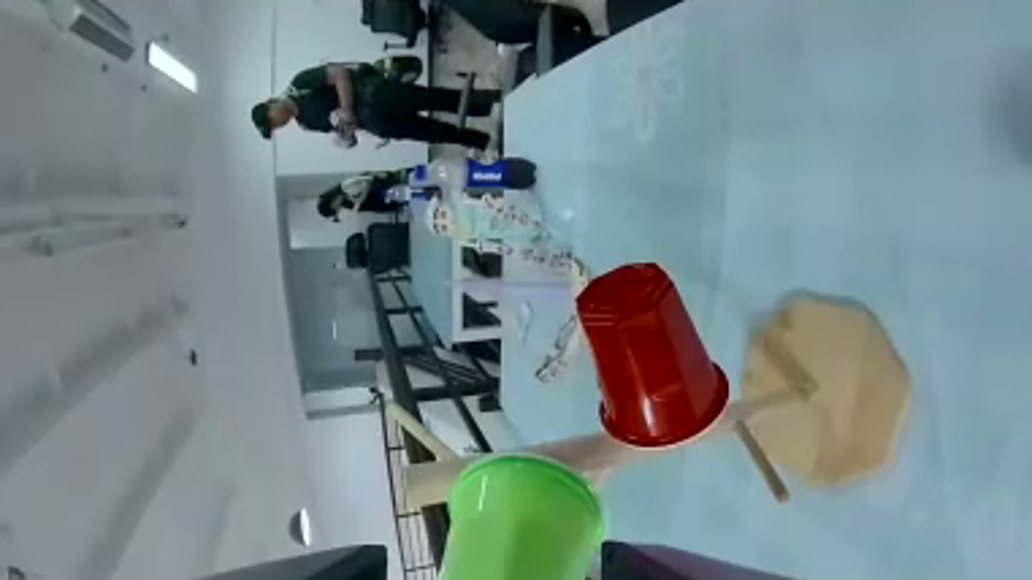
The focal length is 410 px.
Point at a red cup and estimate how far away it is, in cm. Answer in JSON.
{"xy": [662, 391], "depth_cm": 18.8}
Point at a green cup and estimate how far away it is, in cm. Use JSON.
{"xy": [524, 521], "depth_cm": 14.7}
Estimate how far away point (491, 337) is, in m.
1.864
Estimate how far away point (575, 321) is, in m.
0.696
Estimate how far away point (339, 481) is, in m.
6.427
